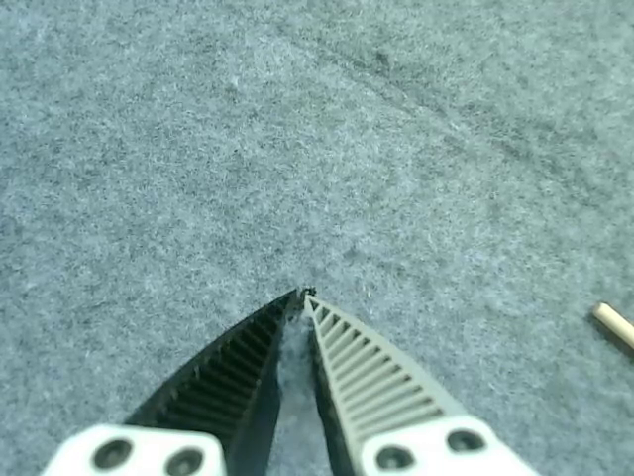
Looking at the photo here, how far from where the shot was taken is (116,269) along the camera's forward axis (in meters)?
0.171

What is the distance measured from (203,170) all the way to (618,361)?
0.166 meters

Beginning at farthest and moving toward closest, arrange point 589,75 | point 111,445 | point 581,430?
1. point 589,75
2. point 581,430
3. point 111,445

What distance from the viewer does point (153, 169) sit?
177 millimetres

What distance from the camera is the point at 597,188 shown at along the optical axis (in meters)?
0.166

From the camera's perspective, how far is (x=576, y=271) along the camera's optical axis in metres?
0.161

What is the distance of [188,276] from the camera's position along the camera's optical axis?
169 millimetres

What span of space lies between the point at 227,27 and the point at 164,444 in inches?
6.54

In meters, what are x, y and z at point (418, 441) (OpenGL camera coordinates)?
(0.017, -0.034, -0.076)

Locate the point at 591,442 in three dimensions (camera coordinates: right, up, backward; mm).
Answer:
(93, -69, -151)

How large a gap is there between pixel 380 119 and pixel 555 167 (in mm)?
67

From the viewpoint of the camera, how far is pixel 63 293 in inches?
6.71

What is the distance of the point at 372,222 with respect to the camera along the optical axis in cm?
16.8

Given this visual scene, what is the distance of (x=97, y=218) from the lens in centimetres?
17.5

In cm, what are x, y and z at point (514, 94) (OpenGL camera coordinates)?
(7.7, 5.5, -17.3)

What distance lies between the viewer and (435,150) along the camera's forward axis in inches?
6.76

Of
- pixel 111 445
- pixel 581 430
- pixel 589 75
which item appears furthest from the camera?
pixel 589 75

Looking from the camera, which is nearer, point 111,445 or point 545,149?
point 111,445

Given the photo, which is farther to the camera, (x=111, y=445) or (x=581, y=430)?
(x=581, y=430)

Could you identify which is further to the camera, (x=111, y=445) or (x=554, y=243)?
(x=554, y=243)

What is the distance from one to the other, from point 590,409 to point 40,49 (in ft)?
0.838

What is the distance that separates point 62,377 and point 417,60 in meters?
0.181

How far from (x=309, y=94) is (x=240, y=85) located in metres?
0.029
